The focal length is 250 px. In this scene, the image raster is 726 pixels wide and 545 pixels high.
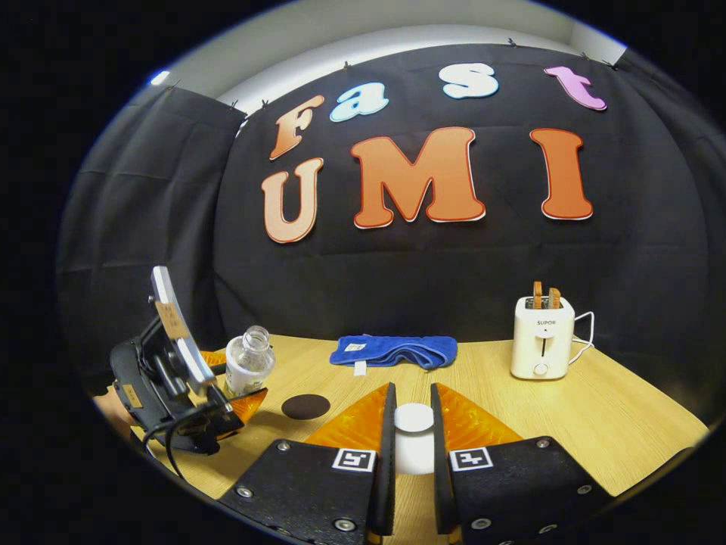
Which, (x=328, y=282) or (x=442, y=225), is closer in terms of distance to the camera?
(x=442, y=225)

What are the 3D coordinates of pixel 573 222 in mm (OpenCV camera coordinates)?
(511, -152, 414)

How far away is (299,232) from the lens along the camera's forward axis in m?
0.799

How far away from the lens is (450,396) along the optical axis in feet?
0.382

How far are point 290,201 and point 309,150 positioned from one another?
235 millimetres

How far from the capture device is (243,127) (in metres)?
1.047

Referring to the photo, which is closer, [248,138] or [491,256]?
[491,256]

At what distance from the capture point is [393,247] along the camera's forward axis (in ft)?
2.186

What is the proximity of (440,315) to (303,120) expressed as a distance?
1.011 m

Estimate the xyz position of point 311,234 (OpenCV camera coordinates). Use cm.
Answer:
(-17.5, -14.2, 78.1)

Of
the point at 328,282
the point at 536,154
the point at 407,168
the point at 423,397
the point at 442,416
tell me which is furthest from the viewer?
the point at 328,282

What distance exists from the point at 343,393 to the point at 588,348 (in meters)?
0.602

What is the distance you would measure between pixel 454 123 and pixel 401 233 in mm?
421

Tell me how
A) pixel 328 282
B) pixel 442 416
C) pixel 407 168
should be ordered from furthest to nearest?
1. pixel 328 282
2. pixel 407 168
3. pixel 442 416

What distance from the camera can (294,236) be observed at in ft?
2.660

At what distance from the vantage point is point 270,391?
45.8 cm

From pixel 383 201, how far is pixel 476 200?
263mm

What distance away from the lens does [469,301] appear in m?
0.592

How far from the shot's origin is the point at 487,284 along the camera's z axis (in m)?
0.563

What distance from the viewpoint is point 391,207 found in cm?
66.0

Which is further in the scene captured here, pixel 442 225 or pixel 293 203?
pixel 293 203

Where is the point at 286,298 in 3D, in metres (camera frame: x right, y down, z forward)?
(-0.280, 0.104, 0.844)
